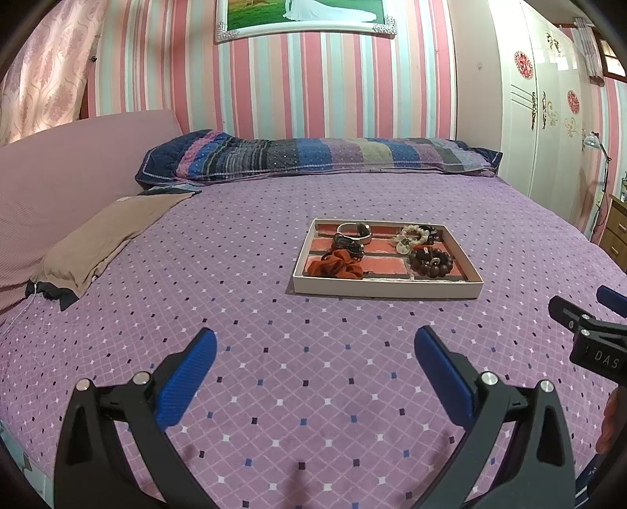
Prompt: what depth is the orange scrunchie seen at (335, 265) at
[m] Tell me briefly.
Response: Looks like 0.386 meters.

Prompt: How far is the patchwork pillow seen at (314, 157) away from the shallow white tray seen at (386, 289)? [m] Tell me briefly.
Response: Around 0.957 meters.

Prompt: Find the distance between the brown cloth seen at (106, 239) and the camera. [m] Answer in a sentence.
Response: The depth is 0.562 meters.

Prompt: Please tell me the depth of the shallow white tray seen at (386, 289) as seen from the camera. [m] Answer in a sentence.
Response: The shallow white tray seen at (386, 289) sits about 0.370 meters away.

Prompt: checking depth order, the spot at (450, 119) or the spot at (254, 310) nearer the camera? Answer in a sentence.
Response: The spot at (254, 310) is closer.

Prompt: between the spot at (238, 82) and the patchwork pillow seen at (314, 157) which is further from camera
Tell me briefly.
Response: The spot at (238, 82).

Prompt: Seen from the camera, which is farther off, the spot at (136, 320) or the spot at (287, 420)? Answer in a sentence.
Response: The farther one is the spot at (136, 320).

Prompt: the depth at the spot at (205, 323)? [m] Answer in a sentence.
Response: I'd say 0.338 meters.

